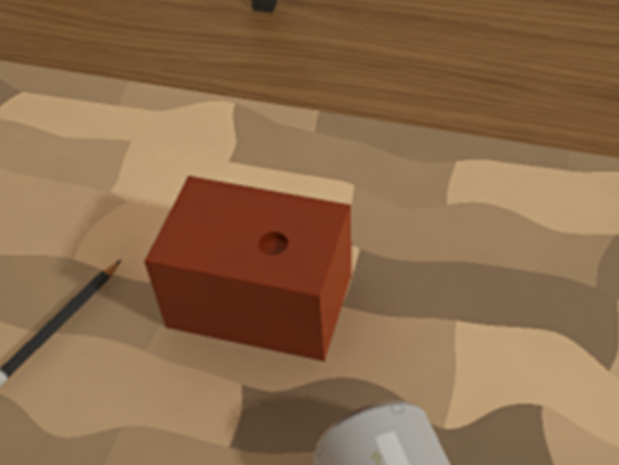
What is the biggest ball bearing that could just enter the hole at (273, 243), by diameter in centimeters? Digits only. 1.5
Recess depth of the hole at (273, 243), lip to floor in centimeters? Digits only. 0.6
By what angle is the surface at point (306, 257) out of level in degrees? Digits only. 0
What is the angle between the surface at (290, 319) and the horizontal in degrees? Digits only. 90
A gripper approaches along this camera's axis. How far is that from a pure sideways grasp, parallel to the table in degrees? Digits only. 50
